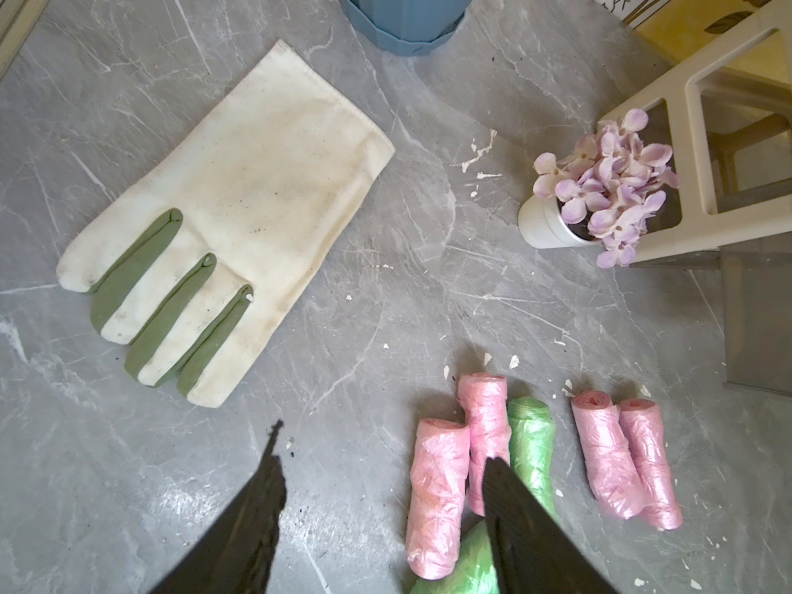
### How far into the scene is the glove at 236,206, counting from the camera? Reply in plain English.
Close to 25.2 cm.

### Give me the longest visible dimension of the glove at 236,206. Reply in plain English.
24.6 cm end to end.

